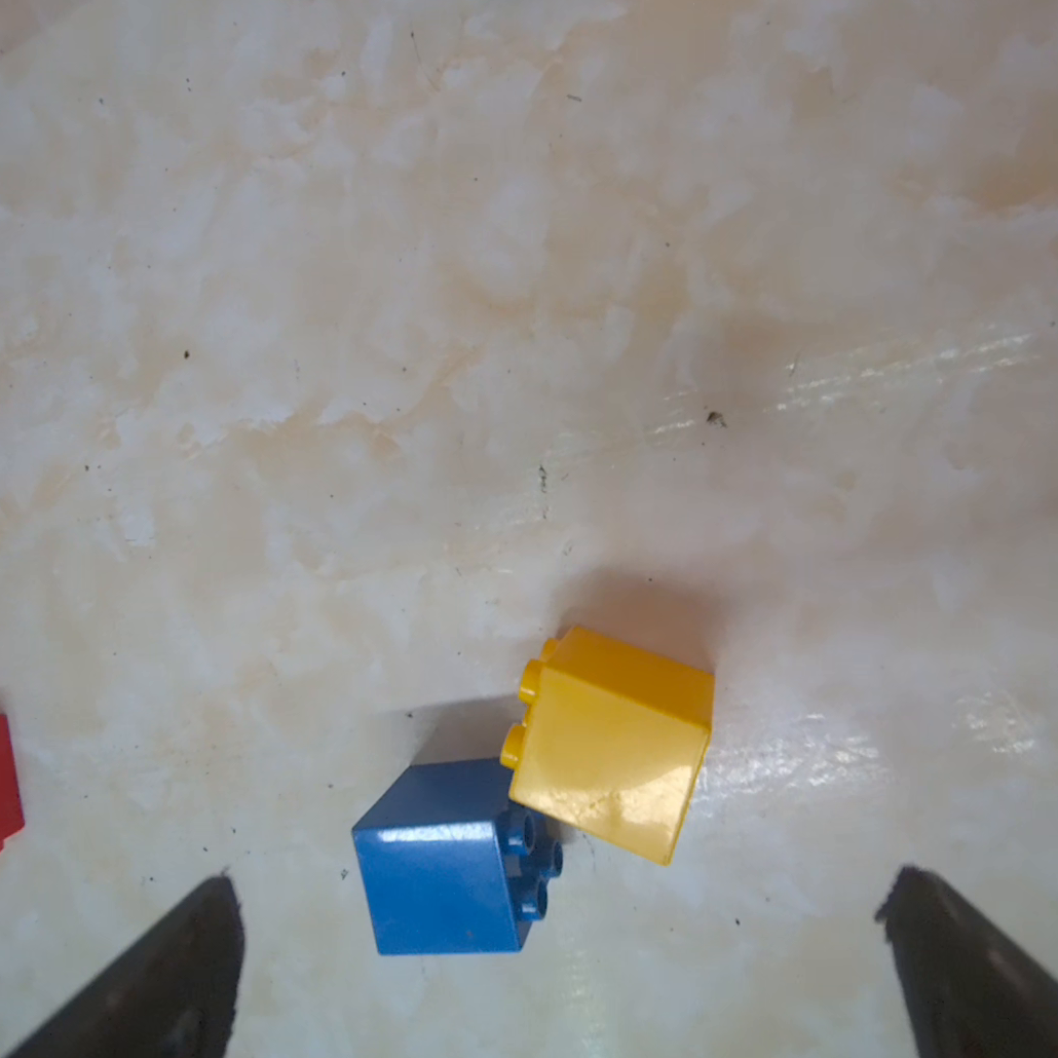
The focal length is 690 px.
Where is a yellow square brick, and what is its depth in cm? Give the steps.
Location: (606, 746)
Edges: (528, 711), (697, 773)
Span in the image = sqrt((697 - 528)**2 + (773 - 711)**2) = 180 px
True span ~ 3.8 cm
Distance = focal length * true span / span in the image = 690 * 3.8 / 180 = 14.6 cm
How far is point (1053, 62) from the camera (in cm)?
14.2
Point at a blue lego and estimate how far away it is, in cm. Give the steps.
Location: (456, 853)
Edges: (360, 868), (560, 849)
Span in the image = sqrt((560 - 360)**2 + (868 - 849)**2) = 201 px
True span ~ 5.0 cm
Distance = focal length * true span / span in the image = 690 * 5.0 / 201 = 17.2 cm
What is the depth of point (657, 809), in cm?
14.9
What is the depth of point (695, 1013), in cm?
18.7
